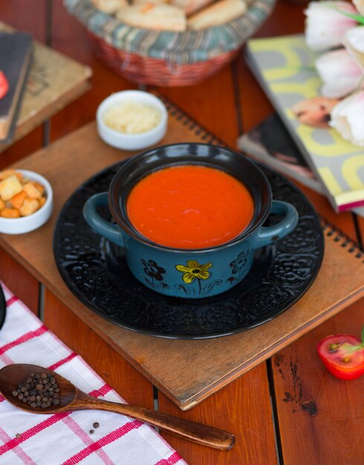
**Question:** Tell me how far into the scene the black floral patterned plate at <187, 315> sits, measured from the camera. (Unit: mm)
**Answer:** 901 millimeters

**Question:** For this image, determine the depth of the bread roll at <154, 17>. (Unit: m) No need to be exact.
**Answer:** 1.11 meters

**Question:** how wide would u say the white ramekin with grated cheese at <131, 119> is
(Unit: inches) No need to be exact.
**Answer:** 3 inches

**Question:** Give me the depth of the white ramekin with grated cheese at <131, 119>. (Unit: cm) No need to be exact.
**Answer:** 109 centimeters

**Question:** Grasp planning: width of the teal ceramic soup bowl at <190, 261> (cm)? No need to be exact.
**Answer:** 19 centimeters

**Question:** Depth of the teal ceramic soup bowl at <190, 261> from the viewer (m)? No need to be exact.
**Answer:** 0.87 meters

